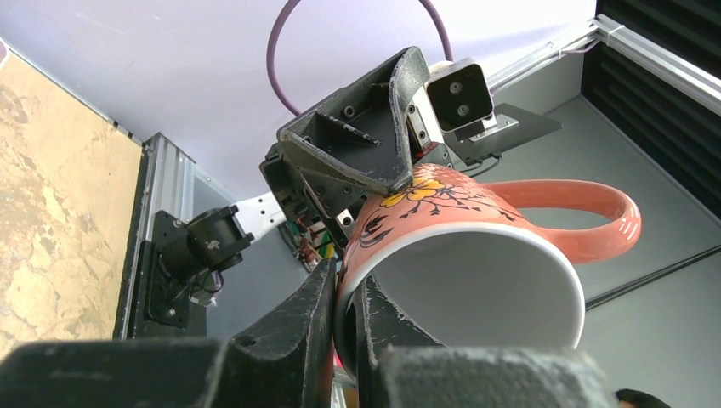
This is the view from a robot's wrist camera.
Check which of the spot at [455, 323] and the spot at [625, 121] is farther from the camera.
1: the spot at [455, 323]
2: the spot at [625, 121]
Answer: 2: the spot at [625, 121]
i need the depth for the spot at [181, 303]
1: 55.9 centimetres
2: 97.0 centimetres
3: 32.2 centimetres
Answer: 1: 55.9 centimetres
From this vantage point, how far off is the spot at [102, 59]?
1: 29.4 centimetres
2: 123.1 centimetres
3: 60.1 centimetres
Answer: 3: 60.1 centimetres
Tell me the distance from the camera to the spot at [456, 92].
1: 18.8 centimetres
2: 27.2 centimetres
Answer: 2: 27.2 centimetres
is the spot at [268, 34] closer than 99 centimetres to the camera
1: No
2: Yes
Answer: 2: Yes
